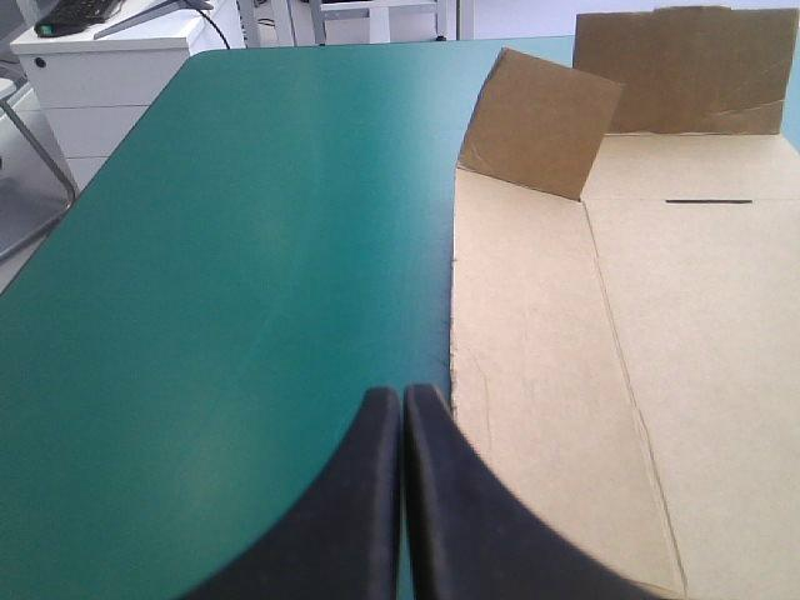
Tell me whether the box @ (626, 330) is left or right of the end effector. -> Right
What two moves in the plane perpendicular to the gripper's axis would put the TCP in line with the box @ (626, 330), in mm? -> 136 mm right, 90 mm down
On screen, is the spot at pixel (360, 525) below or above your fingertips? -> Below
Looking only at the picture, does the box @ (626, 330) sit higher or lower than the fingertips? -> Higher
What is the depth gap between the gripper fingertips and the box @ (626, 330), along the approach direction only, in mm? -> 224 mm
